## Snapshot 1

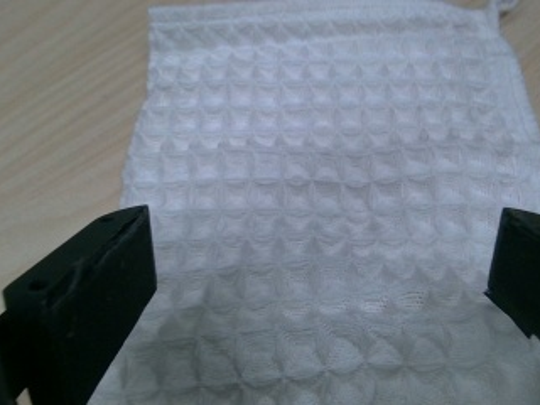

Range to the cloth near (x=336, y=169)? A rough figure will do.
Its depth is about 14 centimeters.
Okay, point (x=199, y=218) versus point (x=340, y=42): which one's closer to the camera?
Looks like point (x=199, y=218).
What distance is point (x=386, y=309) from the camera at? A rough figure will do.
Roughly 12 centimeters.
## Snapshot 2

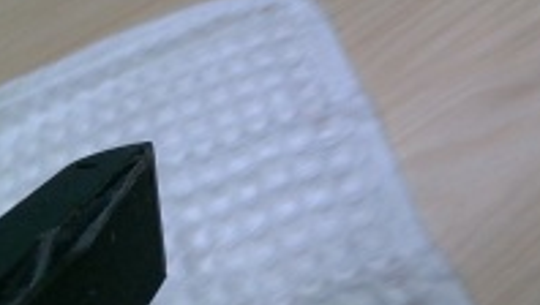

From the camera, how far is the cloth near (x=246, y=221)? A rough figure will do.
It's about 21 centimeters away.
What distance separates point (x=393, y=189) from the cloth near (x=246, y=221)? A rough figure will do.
Somewhere around 5 centimeters.
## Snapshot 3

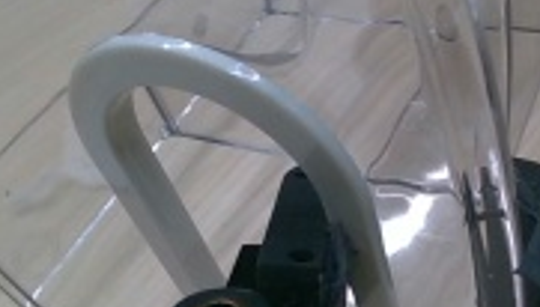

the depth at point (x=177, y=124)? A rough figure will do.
Roughly 31 centimeters.
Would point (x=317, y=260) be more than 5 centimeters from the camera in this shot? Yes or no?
yes
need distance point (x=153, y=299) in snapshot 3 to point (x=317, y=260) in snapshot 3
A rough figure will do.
Roughly 17 centimeters in a straight line.
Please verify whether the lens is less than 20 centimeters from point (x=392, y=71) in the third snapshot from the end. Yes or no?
yes
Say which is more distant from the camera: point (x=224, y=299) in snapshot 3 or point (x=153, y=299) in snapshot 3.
Point (x=153, y=299) in snapshot 3, I'd say.
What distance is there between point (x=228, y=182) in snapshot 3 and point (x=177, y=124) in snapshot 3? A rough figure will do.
Approximately 5 centimeters.
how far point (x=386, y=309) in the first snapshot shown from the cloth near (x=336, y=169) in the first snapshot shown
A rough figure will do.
Roughly 6 centimeters in a straight line.
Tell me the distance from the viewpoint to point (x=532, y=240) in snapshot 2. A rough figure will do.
Estimated at 18 centimeters.
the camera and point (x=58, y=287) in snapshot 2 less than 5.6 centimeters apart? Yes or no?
no
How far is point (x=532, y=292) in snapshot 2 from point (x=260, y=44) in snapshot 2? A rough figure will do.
About 15 centimeters, straight-line.
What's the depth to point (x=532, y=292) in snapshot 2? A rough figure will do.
Approximately 17 centimeters.
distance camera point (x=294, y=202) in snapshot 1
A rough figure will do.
Maybe 14 centimeters.
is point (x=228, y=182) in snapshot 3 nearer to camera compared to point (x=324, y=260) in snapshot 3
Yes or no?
no
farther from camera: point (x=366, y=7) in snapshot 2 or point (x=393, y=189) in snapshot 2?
Point (x=366, y=7) in snapshot 2 is further away.
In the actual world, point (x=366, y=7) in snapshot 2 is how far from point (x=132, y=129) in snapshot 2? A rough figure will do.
Estimated: 11 centimeters.
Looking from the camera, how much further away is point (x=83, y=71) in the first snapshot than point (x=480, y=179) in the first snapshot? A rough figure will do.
By about 4 centimeters.
